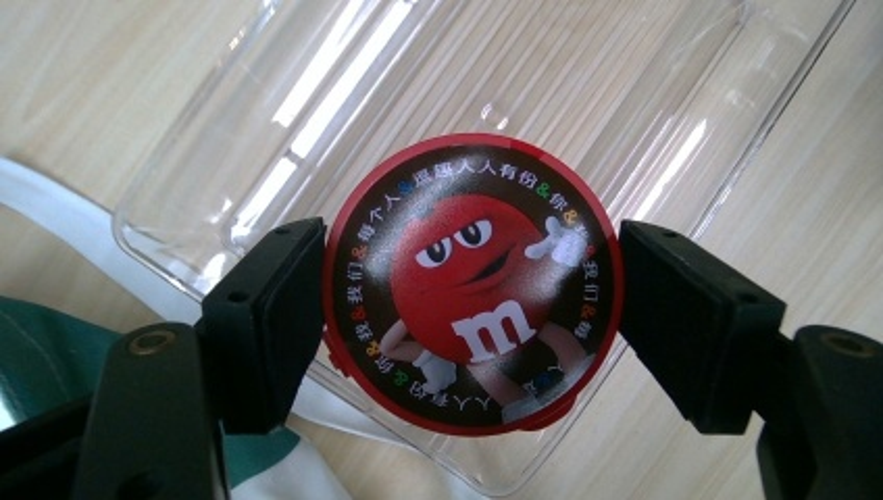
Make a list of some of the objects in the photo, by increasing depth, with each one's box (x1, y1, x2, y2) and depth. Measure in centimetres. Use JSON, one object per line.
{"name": "green and white bag", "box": [0, 298, 350, 498], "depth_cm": 15.3}
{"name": "clear plastic tray", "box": [115, 0, 852, 496], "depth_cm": 22.9}

